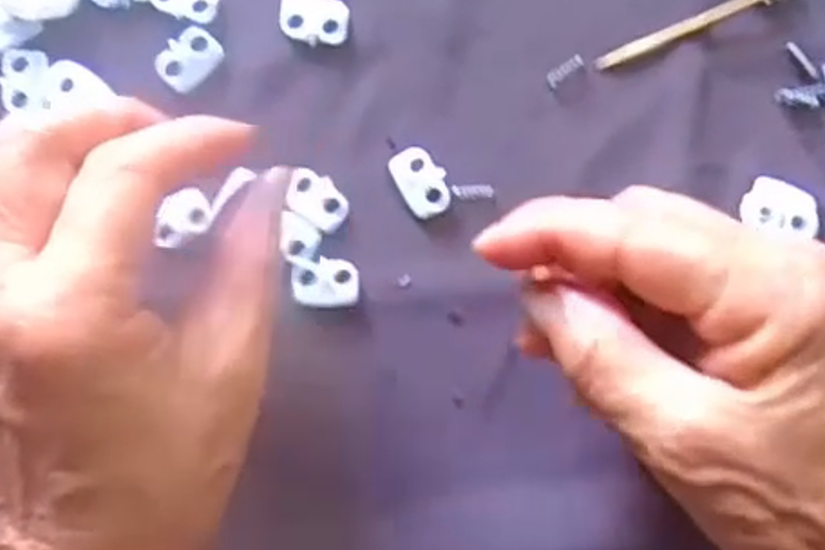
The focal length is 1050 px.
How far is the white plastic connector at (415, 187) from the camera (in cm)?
30.5
